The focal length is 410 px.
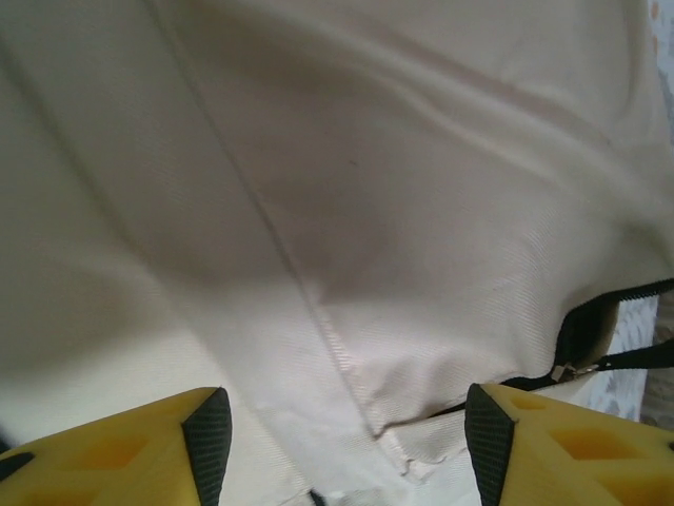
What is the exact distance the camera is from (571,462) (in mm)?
60

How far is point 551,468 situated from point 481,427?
27 mm

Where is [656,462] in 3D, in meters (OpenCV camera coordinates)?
(0.046, 0.030, 0.059)

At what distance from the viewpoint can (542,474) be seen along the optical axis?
61mm

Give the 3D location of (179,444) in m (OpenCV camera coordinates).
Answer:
(-0.027, 0.032, 0.068)

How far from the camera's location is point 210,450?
0.268ft

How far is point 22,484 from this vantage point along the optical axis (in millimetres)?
57

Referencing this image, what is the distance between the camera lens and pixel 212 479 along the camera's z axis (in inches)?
3.28

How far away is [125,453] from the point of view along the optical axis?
72 mm

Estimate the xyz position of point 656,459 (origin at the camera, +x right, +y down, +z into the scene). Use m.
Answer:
(0.046, 0.030, 0.060)

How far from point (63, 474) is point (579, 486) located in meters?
0.07

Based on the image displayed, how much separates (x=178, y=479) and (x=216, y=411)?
0.02 meters

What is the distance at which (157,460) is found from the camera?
0.06m

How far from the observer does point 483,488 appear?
0.09m

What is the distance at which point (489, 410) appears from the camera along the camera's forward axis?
81mm
